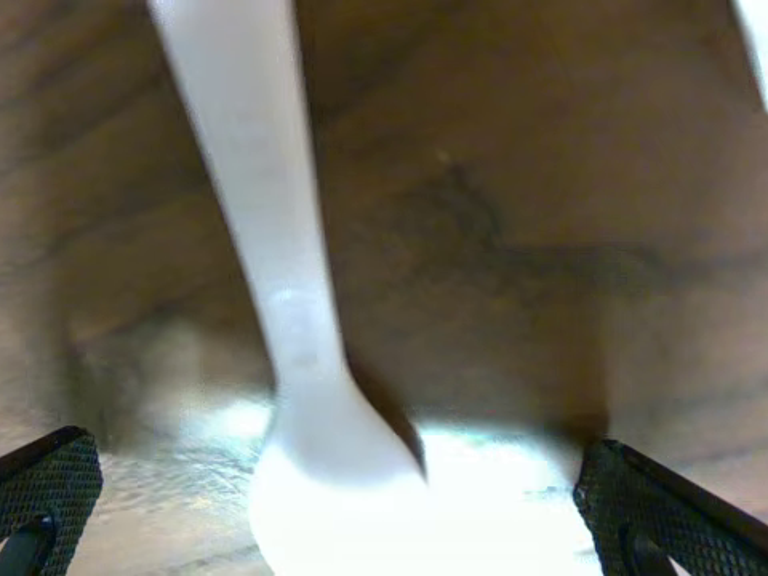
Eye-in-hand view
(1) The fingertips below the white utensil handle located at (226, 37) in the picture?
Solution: yes
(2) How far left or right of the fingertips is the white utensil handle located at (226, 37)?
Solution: left: 0.017m
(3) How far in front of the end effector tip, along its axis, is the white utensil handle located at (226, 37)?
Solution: 0.014m
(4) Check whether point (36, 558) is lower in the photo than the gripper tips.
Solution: yes
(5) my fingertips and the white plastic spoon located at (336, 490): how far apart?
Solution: 0.009m
